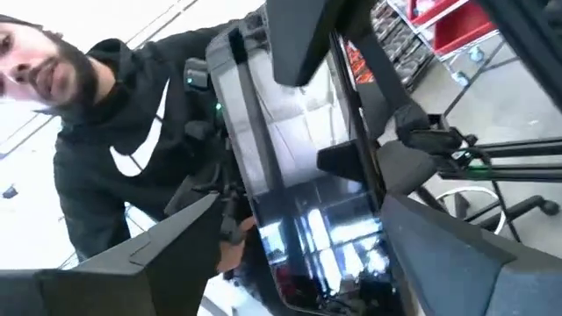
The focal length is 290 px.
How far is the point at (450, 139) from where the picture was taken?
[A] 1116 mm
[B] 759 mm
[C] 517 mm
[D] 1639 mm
[C]
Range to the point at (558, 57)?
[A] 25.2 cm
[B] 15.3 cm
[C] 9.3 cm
[A]
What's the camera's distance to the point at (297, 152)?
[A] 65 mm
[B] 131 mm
[B]
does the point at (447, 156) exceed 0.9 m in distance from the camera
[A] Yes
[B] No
[B]
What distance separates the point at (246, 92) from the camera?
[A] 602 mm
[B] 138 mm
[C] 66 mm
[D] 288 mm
[B]
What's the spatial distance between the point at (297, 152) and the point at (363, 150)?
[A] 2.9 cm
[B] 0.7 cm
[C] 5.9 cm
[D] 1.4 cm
[A]
